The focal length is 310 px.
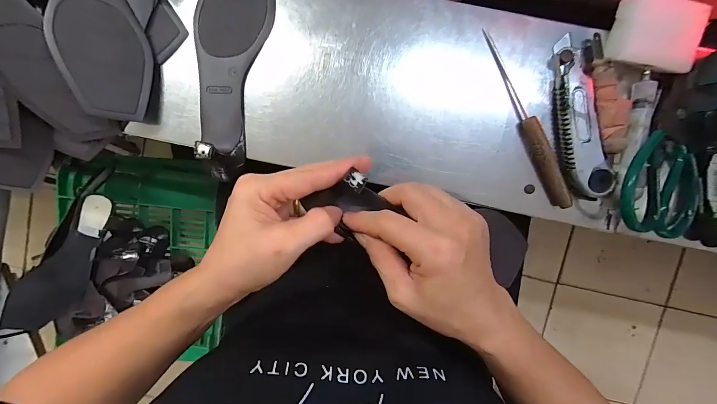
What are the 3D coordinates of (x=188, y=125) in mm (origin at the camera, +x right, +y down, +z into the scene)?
(-187, -84, 343)

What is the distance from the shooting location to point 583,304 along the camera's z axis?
140.5 cm

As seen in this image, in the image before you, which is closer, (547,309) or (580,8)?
(580,8)

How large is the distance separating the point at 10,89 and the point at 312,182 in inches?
12.92

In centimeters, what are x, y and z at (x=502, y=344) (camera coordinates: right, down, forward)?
(10.1, 9.9, 21.8)

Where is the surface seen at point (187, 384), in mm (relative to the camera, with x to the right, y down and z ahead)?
(-109, 116, 198)

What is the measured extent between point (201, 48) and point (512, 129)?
34.0 centimetres

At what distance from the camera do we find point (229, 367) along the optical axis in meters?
0.201

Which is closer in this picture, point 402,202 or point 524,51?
point 402,202

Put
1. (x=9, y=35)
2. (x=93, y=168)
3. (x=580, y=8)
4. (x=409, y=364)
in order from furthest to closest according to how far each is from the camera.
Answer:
1. (x=93, y=168)
2. (x=580, y=8)
3. (x=9, y=35)
4. (x=409, y=364)

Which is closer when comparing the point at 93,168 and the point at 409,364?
the point at 409,364

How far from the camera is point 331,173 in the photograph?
0.236 m

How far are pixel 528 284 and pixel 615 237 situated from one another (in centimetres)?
36.5

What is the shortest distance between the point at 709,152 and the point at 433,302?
1.129ft

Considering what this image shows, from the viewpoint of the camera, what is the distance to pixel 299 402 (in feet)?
0.613

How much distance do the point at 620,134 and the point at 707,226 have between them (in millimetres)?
128

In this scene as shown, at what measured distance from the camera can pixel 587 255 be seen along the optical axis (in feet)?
4.113

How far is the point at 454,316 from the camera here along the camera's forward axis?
8.16 inches

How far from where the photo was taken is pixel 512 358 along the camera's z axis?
8.66 inches

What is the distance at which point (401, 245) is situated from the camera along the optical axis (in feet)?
0.699

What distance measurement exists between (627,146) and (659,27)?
11.0 centimetres

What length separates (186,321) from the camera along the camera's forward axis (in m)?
0.227

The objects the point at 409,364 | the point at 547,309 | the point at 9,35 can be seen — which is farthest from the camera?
the point at 547,309
